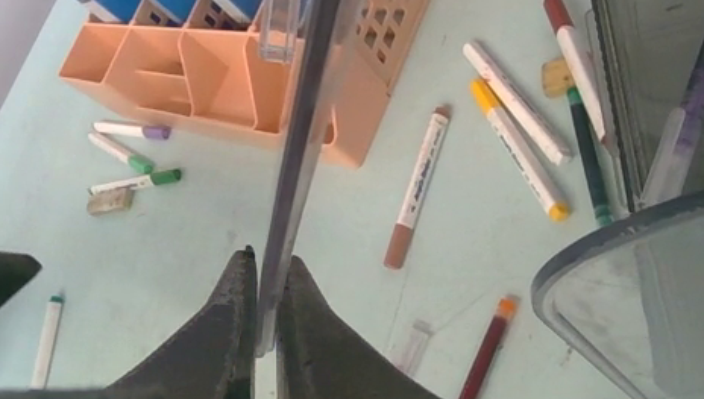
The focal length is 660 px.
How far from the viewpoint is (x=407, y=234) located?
1.533ft

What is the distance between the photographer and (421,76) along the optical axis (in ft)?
1.702

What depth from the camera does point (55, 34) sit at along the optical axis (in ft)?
2.778

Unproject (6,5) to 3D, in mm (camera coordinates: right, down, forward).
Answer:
(-506, -286, 902)

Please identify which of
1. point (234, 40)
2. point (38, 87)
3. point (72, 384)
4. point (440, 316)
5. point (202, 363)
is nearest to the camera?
point (202, 363)

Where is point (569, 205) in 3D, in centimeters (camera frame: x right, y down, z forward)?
(13.3, 0.4, 42.3)

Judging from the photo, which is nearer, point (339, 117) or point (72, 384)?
point (339, 117)

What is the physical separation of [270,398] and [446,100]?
0.412 meters

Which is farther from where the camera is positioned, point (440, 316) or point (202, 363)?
point (440, 316)

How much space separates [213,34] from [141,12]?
0.387 feet

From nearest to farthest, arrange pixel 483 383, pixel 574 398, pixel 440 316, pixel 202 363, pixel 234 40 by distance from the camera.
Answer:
1. pixel 202 363
2. pixel 574 398
3. pixel 483 383
4. pixel 440 316
5. pixel 234 40

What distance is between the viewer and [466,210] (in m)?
0.458

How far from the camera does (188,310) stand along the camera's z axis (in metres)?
0.546

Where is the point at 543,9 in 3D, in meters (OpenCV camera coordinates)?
(0.133, -0.134, 0.476)

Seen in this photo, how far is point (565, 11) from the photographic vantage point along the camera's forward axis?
0.458m

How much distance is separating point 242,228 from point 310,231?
0.070 metres

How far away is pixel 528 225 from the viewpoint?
43.3 cm

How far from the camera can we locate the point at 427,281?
1.484 feet

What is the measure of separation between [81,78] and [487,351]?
458mm

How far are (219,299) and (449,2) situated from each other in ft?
1.538

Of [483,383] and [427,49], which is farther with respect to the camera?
[427,49]

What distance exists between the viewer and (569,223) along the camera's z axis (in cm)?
42.0

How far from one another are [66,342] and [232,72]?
0.305 metres
